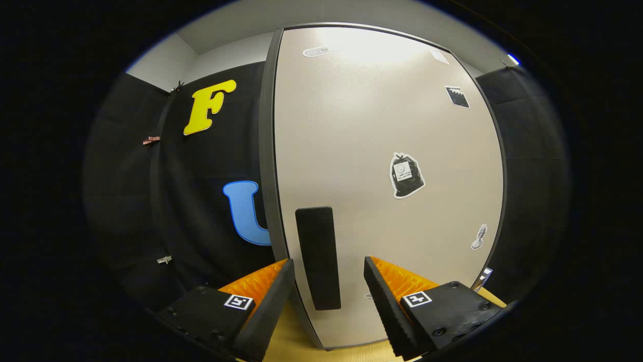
Q: Depth of the point at (255, 192) from the viewer? (in m)
A: 0.608
Q: What's the range from the camera to the point at (208, 85)? (in m)
A: 0.601
Q: What distance is the point at (261, 218) from the camera at? (in m)
A: 0.604
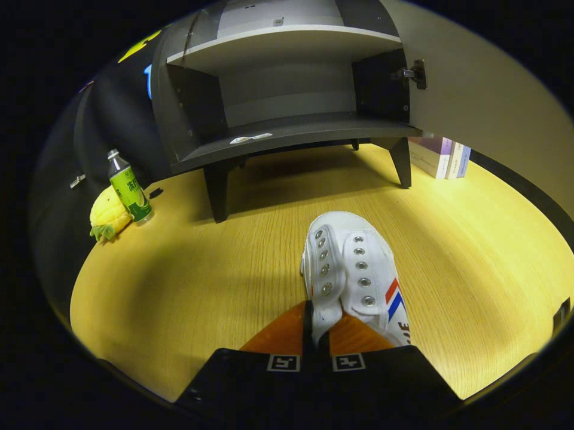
Q: Depth of the yellow wooden table at (199, 281) from the viewer? (in m)
A: 0.203
Q: What's the range from the camera to the point at (396, 227)? (in m)
A: 0.223
Q: What distance is the dark shoe cabinet at (289, 132) from the camera at? (in m)
A: 0.215
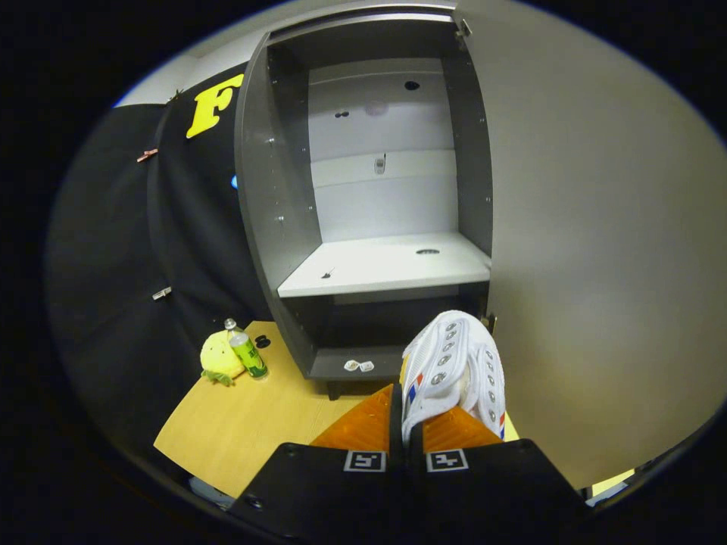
Q: Depth of the green bottle at (247, 351) from the viewer? (in m)
A: 0.517
Q: What's the range from the camera to the shoe cabinet at (371, 219)? (in m)
A: 0.596
Q: What distance is the white shelf at (386, 266) from the camera at? (in m)
A: 0.409
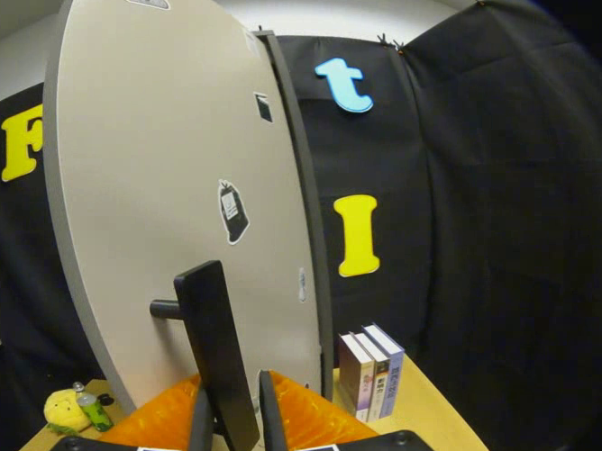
Q: Depth of the table at (430, 418) from the viewer? (in m)
A: 0.511
Q: What's the range from the camera to the point at (8, 232)? (in m)
A: 0.607
Q: What distance is the point at (440, 359) from the camera at? (in m)
A: 0.994
